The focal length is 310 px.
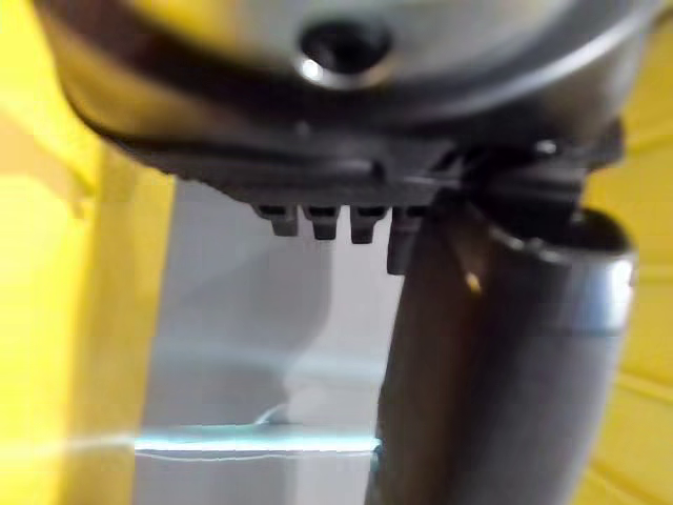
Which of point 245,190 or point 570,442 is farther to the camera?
point 245,190

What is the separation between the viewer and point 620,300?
0.144ft

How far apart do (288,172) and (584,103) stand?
0.161 feet

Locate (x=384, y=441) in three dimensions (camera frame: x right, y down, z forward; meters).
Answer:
(0.008, 0.043, 0.078)

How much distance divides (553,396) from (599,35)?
5.1 centimetres

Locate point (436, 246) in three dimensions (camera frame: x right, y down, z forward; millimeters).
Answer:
(16, -4, 57)

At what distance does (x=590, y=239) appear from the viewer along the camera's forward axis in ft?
0.153

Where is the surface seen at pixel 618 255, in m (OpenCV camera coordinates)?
(0.037, -0.002, 0.044)

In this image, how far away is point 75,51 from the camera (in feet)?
0.143

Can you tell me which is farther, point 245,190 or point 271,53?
point 245,190

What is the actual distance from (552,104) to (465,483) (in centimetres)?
6.3

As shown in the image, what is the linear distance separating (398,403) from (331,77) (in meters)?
0.064

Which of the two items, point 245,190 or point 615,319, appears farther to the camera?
point 245,190

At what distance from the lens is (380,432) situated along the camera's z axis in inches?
3.19

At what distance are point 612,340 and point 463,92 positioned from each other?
42mm

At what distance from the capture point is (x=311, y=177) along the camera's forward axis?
60mm

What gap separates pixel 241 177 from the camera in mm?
61

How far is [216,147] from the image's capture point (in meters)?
0.053

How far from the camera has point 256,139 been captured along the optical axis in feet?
0.167

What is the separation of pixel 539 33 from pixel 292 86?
3.4 cm

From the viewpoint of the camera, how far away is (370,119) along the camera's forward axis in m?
0.049
